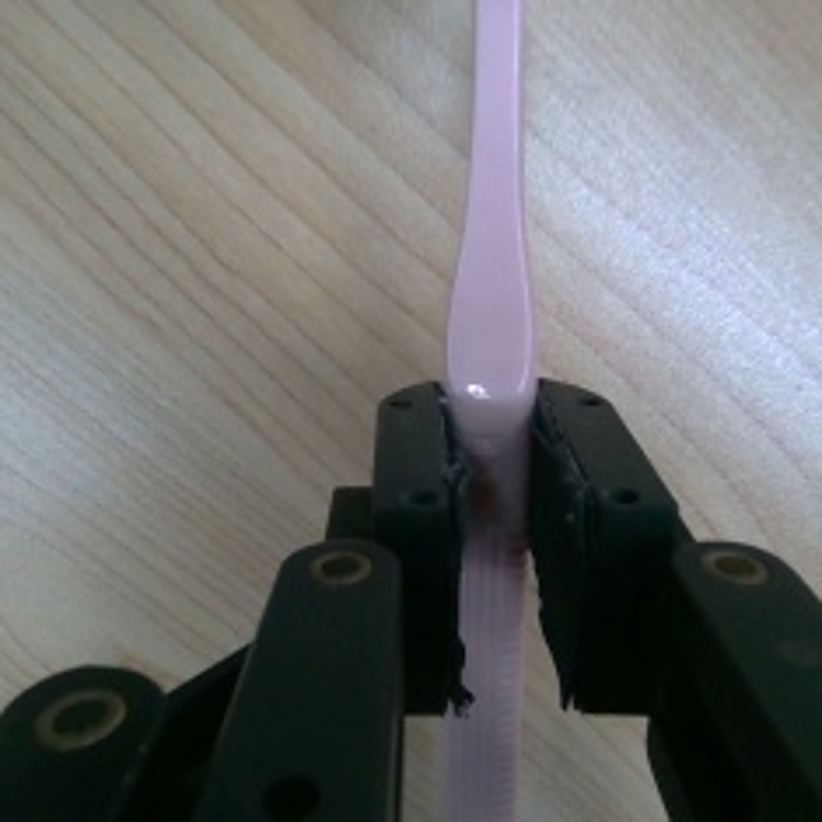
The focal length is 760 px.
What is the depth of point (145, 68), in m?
0.144
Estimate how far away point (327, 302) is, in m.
0.146
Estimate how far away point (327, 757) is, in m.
0.050
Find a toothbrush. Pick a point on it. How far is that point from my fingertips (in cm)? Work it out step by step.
Where the fingertips would meet: at (482, 445), depth ≈ 11.2 cm
Toothbrush: at (491, 327), depth ≈ 9.4 cm
Ahead = object depth − fingertip depth = 9.4 − 11.2 = -1.8 cm
Right of the fingertips ≈ 0.0 cm
Down from the fingertips ≈ -1.6 cm
Straight-line distance = √(ahead² + right² + down²) = √((-1.8)² + 0.0² + (-1.6)²) = 2.4 cm
